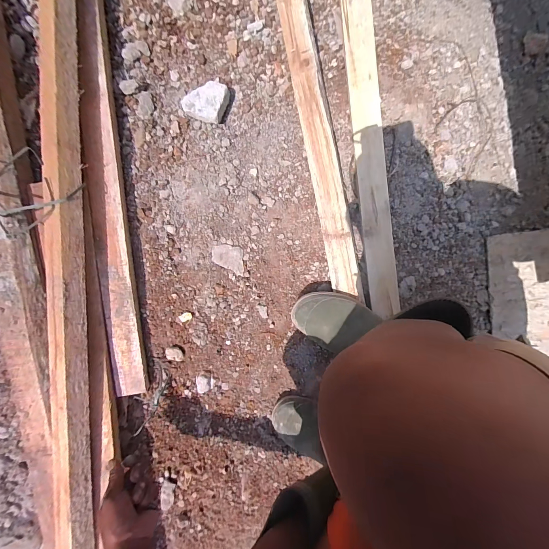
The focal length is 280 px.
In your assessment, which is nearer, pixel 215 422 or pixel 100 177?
pixel 100 177

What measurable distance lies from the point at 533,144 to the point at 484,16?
295mm

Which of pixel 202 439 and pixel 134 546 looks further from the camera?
pixel 202 439

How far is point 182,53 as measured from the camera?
57.8cm

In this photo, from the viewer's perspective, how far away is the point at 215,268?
59.2cm

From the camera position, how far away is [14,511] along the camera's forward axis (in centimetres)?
61.6

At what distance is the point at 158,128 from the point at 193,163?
0.104m

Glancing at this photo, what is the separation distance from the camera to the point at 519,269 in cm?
60.9

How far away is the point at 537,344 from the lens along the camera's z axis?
607 mm

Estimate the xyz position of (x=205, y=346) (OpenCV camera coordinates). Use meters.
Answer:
(-0.148, 0.154, 0.599)

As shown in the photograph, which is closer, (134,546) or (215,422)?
(134,546)

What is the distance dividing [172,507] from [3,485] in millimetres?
365

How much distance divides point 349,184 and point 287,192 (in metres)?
0.135

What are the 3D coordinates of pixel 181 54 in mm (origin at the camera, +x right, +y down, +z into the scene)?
(-193, -456, 578)

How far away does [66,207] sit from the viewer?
1.539 ft

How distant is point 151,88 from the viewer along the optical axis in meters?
0.578

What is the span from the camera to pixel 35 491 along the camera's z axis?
22.68 inches

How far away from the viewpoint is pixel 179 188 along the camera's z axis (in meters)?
0.580

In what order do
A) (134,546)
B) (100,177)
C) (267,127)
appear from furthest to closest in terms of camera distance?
(267,127), (100,177), (134,546)

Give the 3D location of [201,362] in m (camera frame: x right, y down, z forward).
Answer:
(-0.158, 0.189, 0.600)

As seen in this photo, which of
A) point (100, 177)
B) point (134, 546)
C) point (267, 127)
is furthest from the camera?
point (267, 127)

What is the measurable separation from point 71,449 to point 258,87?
768 mm

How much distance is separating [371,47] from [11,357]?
917mm
